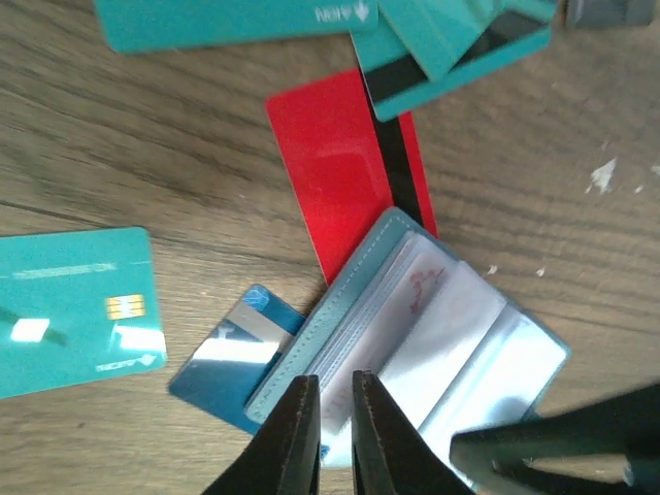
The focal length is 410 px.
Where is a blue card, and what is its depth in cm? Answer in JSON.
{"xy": [221, 375], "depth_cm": 15.9}
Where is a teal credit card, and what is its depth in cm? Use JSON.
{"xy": [80, 319], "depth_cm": 13.4}
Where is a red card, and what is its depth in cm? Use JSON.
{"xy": [354, 165], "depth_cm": 15.4}
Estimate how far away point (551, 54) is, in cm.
17.3
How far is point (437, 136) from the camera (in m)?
0.164
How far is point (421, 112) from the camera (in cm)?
15.9
